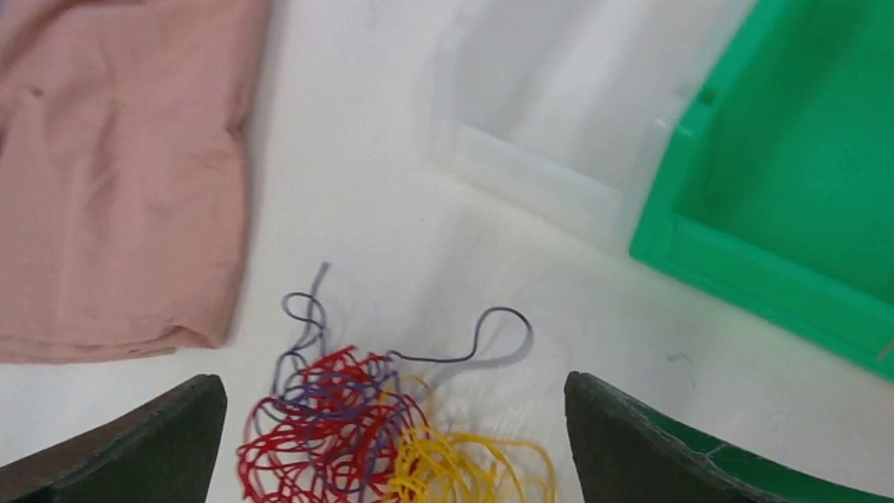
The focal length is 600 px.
Input: Sweeping a vertical line from the image's left edge toward its right, would it reach the yellow coil @ [463, 495] before the red knot @ [304, 460]?
Output: no
Input: If a right-to-left scan line sweeps across the photo, does it pass the gripper before or after the red knot @ [304, 460]?
Output: before
Input: Suppose the right side of the image were blacked out. Would the green bin @ [837, 162] be hidden?
Output: yes
